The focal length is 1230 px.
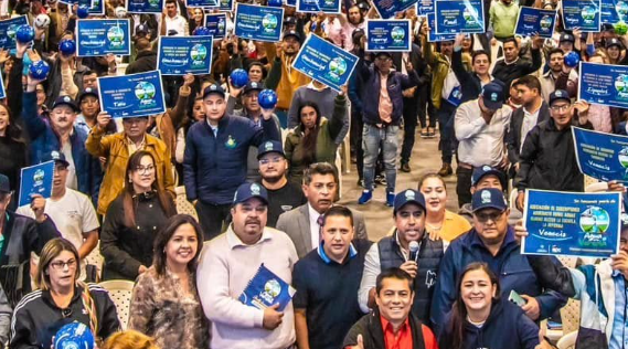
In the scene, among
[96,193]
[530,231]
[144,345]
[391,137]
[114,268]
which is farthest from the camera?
[391,137]

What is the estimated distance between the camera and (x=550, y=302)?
6046mm

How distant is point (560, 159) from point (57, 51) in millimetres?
6635

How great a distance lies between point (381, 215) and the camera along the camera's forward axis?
12615 millimetres

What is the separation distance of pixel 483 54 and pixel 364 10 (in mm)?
4436

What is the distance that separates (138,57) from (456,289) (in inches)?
307

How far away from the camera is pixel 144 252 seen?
7.80m

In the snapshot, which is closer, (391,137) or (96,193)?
(96,193)

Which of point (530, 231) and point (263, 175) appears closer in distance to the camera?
point (530, 231)

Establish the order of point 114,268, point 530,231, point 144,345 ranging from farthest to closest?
point 114,268 > point 530,231 > point 144,345

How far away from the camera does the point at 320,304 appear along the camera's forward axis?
6.40 m

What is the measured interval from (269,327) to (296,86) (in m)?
6.96

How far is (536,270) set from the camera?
245 inches

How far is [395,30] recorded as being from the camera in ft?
40.3

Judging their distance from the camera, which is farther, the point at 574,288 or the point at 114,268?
the point at 114,268

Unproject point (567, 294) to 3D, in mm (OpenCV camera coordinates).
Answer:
(1269, 598, 6187)

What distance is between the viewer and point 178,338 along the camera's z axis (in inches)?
246

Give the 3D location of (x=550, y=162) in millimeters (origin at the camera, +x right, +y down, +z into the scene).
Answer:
(1872, -92, 9792)

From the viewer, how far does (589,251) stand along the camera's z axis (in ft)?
19.9

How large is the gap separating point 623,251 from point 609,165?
5.56ft

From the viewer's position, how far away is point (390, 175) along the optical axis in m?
12.1

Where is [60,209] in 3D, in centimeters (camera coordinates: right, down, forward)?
(-164, 22, 797)

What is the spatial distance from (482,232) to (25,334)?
2289mm
